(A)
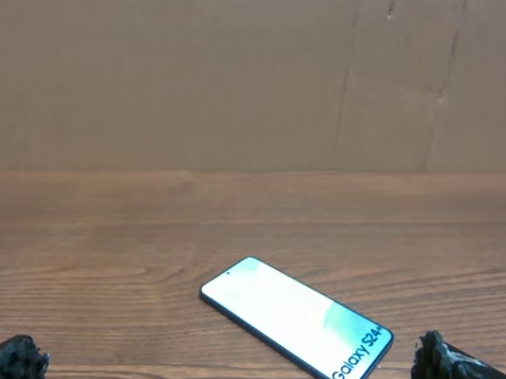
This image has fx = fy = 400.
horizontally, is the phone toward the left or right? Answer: Right.
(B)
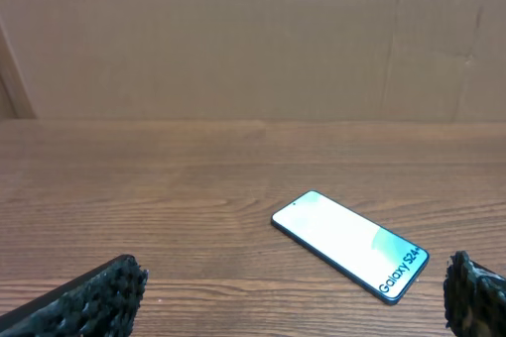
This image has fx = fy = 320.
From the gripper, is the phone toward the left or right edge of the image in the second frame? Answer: Right.
